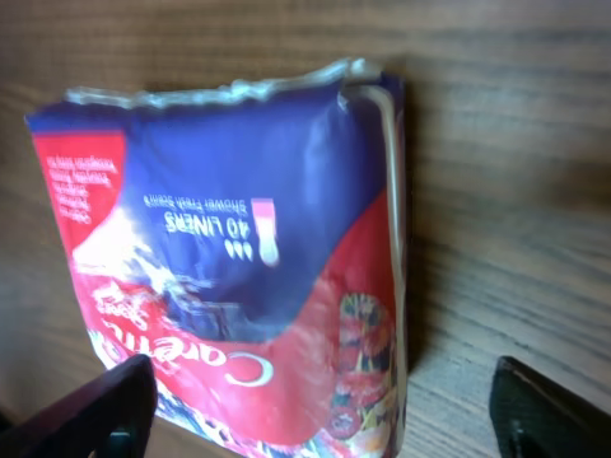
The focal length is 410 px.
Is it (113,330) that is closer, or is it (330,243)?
(330,243)

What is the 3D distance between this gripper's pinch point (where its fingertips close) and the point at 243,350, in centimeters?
3.0

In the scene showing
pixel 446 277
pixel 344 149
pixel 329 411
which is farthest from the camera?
pixel 446 277

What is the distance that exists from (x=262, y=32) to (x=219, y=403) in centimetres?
12.7

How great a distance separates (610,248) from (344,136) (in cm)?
8.6

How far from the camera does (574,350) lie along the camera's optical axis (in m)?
0.13

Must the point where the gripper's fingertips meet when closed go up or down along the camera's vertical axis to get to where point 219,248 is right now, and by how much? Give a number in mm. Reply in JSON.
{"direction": "up", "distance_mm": 29}

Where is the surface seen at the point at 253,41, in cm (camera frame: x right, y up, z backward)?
(-1.9, 6.9, -15.1)

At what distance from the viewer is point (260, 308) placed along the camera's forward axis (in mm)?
109

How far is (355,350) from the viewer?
104 mm

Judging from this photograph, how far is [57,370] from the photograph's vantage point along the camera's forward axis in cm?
34.3

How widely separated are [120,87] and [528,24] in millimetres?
171

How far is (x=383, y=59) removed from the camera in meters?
0.13

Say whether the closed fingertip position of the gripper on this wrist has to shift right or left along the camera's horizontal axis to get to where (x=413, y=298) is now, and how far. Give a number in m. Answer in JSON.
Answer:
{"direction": "right", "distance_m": 0.037}

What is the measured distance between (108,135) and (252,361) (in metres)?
0.08

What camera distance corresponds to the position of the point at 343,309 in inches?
3.96

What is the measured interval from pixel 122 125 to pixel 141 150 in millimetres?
11

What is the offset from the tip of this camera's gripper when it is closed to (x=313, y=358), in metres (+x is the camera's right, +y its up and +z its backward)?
(-0.001, 0.001, -0.012)

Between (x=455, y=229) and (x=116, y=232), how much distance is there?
109 millimetres

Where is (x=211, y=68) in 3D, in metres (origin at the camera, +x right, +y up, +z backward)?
(-0.037, 0.064, -0.164)

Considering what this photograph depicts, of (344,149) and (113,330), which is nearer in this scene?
(344,149)

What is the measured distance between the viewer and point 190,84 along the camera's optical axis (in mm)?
173

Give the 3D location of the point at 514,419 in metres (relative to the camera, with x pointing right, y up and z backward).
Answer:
(0.043, -0.039, -0.082)

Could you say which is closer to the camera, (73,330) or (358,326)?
(358,326)

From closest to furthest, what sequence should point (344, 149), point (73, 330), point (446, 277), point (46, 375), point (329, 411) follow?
point (344, 149), point (329, 411), point (446, 277), point (73, 330), point (46, 375)

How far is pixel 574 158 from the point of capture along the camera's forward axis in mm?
111

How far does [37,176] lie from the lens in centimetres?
25.9
